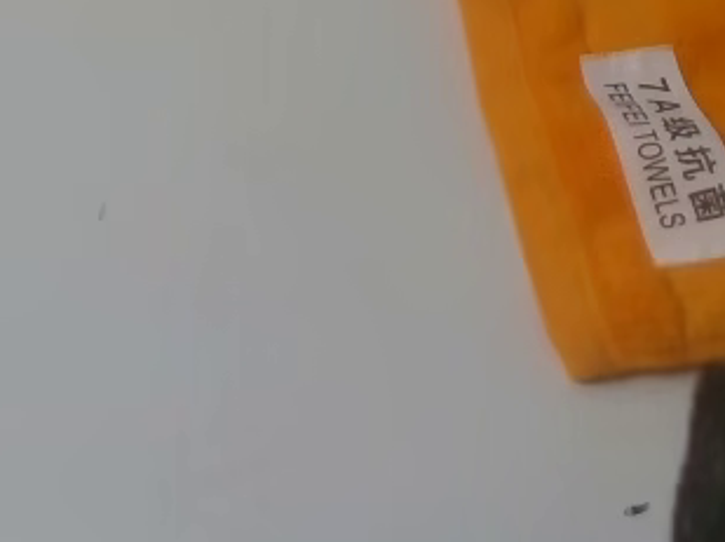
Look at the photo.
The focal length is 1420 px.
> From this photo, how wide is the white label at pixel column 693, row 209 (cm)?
approx. 3.0 centimetres
